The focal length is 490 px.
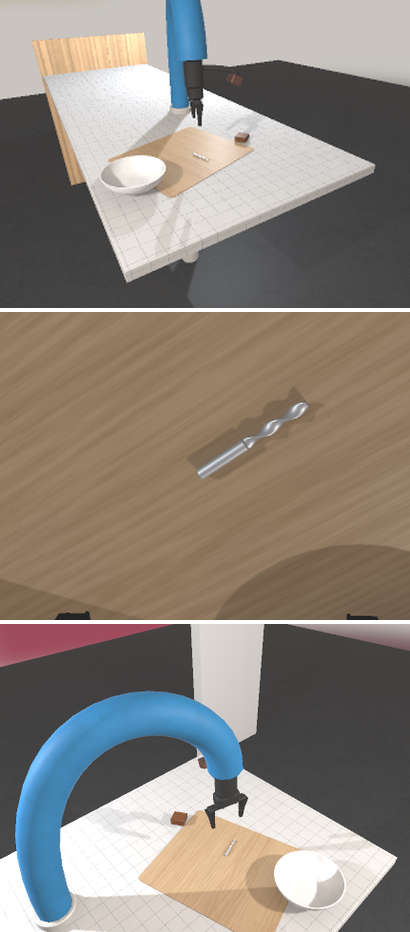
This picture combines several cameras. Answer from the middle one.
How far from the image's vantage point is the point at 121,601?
0.27 m

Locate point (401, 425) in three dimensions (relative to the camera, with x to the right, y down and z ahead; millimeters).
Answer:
(88, -18, 212)

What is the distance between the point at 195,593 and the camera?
263 mm

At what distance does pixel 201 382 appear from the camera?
207mm

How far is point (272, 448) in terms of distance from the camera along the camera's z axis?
22.0 centimetres

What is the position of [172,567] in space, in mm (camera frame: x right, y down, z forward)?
(-16, 52, 255)

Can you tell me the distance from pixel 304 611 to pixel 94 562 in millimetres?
114

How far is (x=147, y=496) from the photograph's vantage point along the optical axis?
0.23 metres

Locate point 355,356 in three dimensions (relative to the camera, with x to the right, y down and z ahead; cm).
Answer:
(6.3, -4.5, 19.8)

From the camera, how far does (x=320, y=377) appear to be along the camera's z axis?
0.666ft

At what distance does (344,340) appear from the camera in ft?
0.64

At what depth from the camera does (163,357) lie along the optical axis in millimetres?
203

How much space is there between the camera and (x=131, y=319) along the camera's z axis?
196 millimetres
